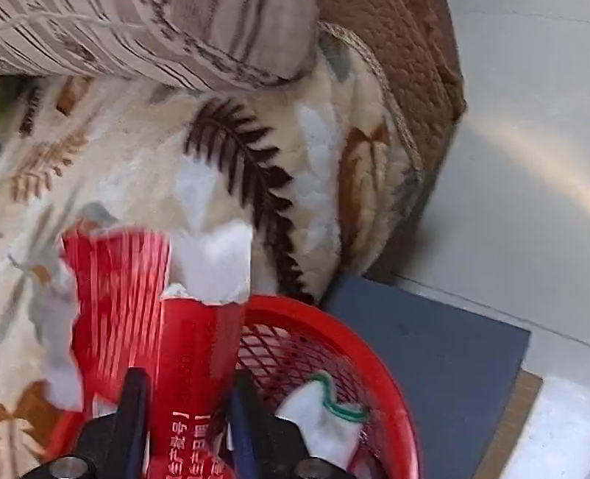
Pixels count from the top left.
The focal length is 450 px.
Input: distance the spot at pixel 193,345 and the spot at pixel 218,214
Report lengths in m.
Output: About 0.225 m apart.
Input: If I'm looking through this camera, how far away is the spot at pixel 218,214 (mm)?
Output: It's 314 mm away.
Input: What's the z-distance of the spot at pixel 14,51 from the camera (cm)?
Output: I'd estimate 50.7 cm.
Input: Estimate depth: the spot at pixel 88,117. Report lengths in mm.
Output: 502 mm, roughly.
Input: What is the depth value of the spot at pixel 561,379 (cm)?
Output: It's 52.2 cm away.
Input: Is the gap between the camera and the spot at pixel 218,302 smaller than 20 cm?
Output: yes
